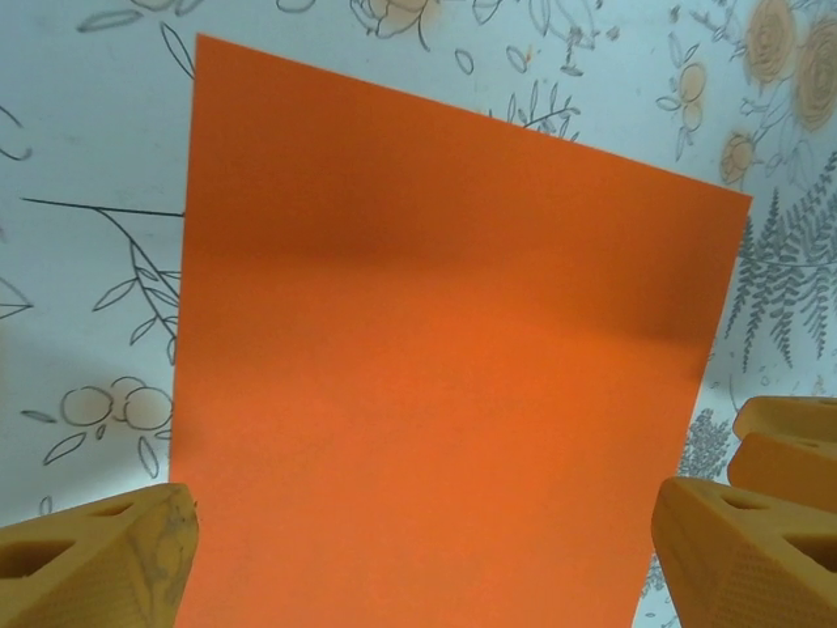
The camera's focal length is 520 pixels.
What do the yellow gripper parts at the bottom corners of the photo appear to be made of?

They appear to be made of plastic.

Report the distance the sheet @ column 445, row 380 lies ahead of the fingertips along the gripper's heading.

1.9 inches

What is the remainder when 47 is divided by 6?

The remainder is 5.

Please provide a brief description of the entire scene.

A plain orange sheet lies on a pale surface decorated with line drawings of branches, leaves, ferns and round fruit or flowers. Yellow gripper parts are visible at the lower left and lower right. A soft shadow falls across the upper part of the sheet.

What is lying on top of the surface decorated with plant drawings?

A plain orange sheet.

